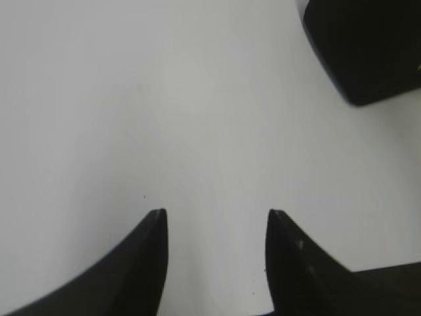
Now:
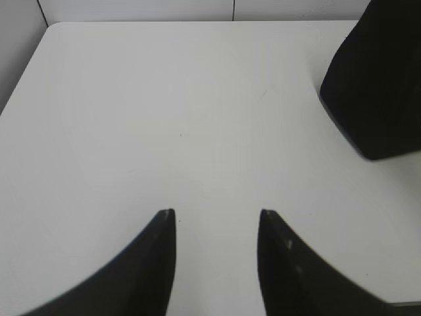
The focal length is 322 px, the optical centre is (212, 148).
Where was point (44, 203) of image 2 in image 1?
out of view
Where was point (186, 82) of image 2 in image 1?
[135, 32]
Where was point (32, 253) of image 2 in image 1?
out of view
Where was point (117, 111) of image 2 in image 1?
[50, 80]
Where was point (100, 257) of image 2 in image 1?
[44, 277]
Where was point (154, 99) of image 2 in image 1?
[95, 60]
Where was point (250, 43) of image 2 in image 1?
out of view
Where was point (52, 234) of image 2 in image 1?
out of view
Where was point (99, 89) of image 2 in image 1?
[24, 49]
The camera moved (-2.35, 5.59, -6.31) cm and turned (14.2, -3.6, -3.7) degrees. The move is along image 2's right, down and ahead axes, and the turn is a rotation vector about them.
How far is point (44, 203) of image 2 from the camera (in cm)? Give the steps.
Match in image 1: out of view, so can't triangulate
Depth ≈ 33.5 cm
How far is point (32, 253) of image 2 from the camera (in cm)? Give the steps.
Match in image 1: out of view, so can't triangulate
Depth ≈ 29.9 cm
